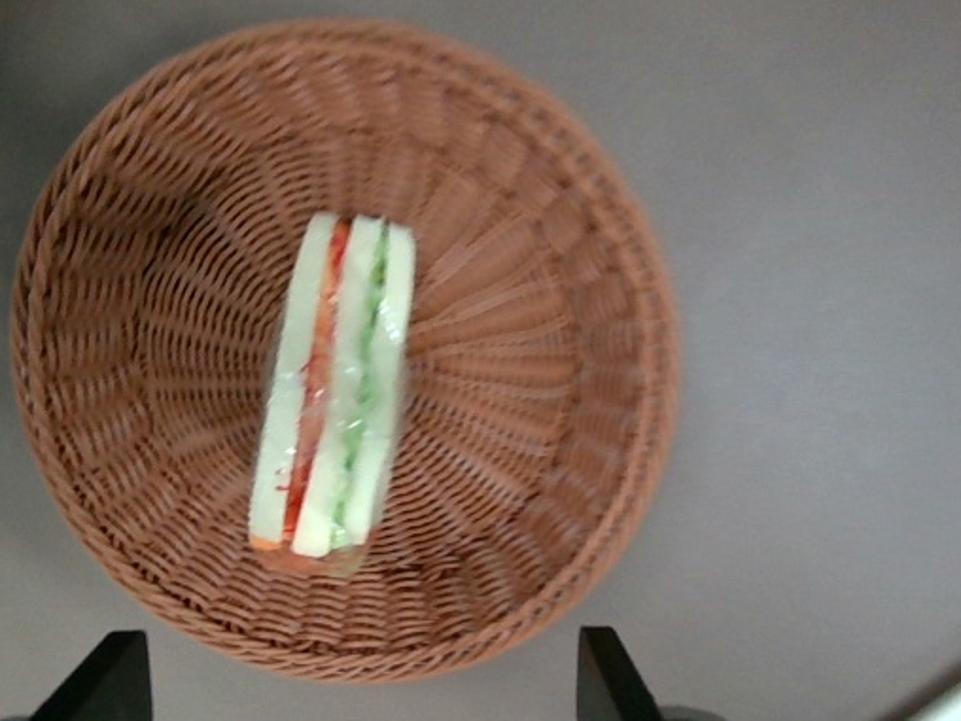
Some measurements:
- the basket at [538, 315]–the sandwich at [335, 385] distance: 110 millimetres.
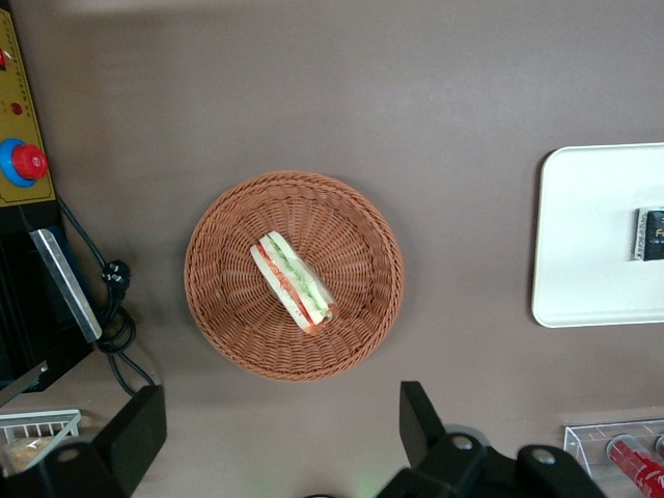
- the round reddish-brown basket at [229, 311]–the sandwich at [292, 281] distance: 138 millimetres.
